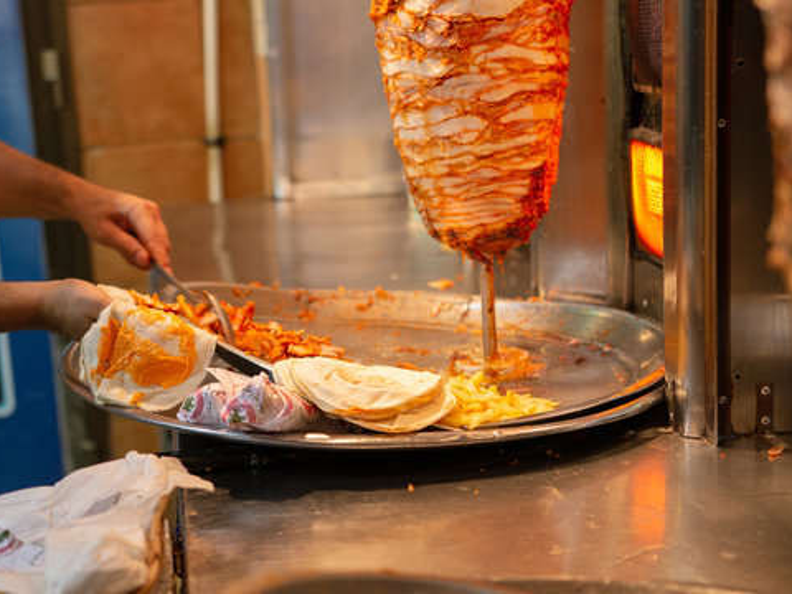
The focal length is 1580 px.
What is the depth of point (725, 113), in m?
1.733
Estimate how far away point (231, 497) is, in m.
1.715
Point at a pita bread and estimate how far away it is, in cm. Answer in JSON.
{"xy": [358, 386], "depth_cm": 175.7}
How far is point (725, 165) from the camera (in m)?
1.747
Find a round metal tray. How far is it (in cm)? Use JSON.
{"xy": [428, 337], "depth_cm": 224.3}
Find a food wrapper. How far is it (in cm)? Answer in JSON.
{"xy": [246, 405], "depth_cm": 171.9}
